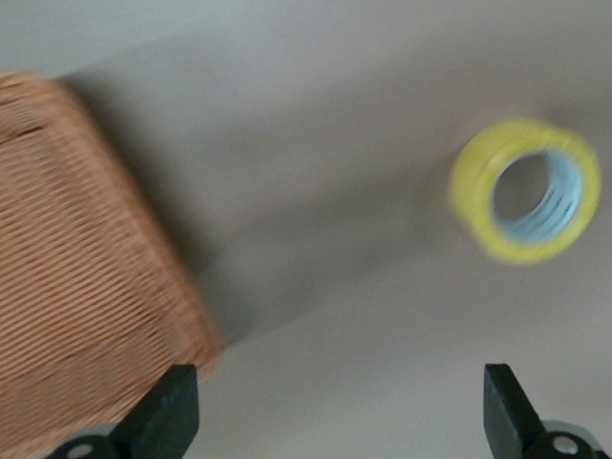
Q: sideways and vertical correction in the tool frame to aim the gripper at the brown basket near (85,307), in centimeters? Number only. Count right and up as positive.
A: [-21.7, -4.9]
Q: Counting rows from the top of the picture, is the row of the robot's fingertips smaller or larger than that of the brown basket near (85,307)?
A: larger
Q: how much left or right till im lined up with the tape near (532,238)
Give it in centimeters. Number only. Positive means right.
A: 14.5
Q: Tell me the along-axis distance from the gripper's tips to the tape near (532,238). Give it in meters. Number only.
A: 0.247
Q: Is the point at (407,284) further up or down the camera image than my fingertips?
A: up
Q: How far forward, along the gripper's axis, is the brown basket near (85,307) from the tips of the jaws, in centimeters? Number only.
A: 21.4
